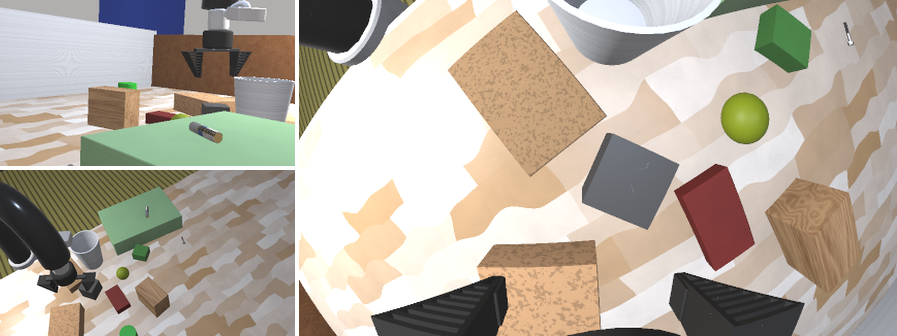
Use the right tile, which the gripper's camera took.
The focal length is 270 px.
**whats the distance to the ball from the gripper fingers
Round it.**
15 cm

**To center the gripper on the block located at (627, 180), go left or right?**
right

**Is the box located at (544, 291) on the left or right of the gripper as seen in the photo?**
left

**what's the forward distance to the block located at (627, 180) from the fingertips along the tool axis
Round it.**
5 cm

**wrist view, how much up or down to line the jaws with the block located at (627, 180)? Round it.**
up by 5 cm

